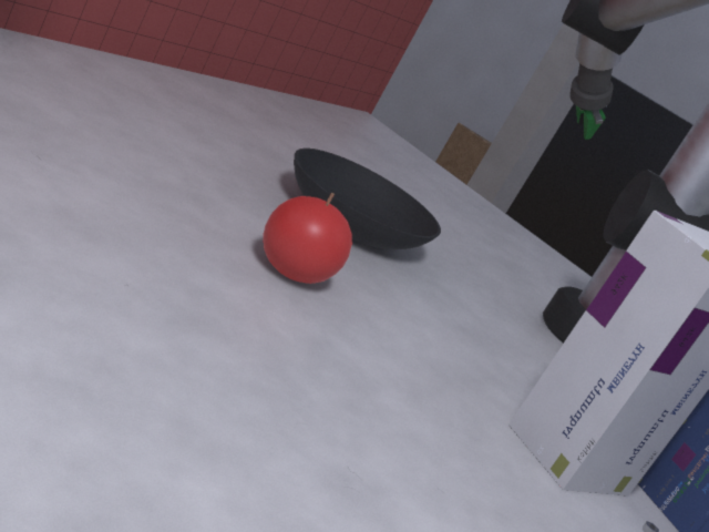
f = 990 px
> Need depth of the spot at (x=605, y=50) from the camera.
Approximately 49.2 in
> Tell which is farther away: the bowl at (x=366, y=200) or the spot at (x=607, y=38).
The spot at (x=607, y=38)
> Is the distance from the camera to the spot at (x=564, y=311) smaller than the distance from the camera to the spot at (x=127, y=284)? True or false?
False
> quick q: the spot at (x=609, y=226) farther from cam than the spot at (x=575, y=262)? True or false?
False
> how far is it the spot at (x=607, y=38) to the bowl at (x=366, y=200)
Approximately 17.6 in
